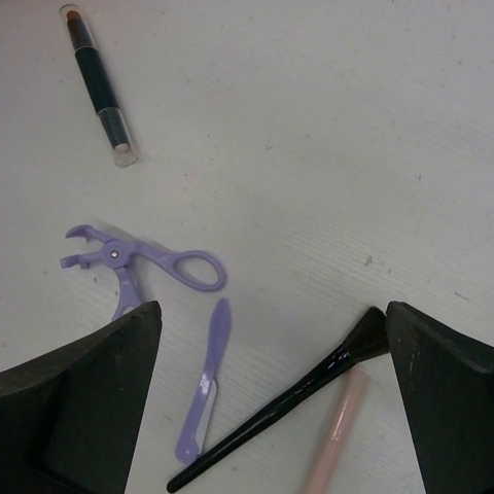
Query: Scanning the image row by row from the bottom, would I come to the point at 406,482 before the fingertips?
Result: yes
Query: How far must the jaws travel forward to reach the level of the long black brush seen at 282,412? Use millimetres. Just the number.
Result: 10
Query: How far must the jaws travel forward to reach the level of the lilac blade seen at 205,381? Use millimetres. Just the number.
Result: 28
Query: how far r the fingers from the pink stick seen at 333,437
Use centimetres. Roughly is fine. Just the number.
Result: 14
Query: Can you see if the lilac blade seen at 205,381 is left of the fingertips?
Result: yes
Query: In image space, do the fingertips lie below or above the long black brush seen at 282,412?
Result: above
